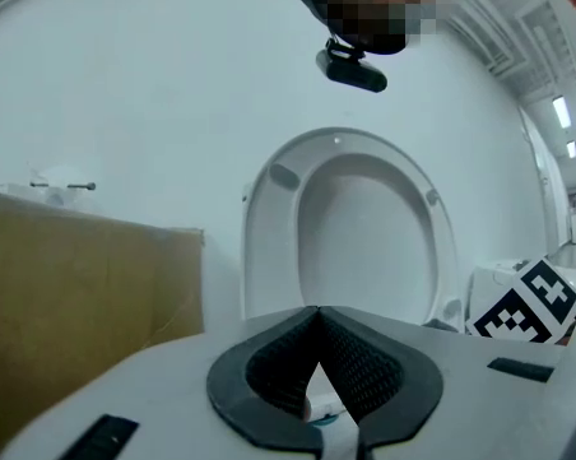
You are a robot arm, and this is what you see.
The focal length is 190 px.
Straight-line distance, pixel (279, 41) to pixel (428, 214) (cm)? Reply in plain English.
Between pixel (279, 41) and pixel (428, 214), the distance is 74.2 centimetres.
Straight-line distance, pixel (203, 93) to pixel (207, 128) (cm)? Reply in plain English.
Between pixel (203, 93) and pixel (207, 128), the distance is 11.7 centimetres.
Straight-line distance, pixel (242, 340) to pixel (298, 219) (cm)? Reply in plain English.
Between pixel (242, 340) and pixel (298, 219), the distance is 17.8 centimetres.
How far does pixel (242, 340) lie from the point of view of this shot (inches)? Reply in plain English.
Looking through the camera, pixel (242, 340) is about 3.0 inches away.
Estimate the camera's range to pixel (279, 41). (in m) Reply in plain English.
Pixel (279, 41) is at a depth of 0.506 metres.
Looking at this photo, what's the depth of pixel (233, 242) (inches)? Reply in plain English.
Looking through the camera, pixel (233, 242) is about 17.2 inches away.
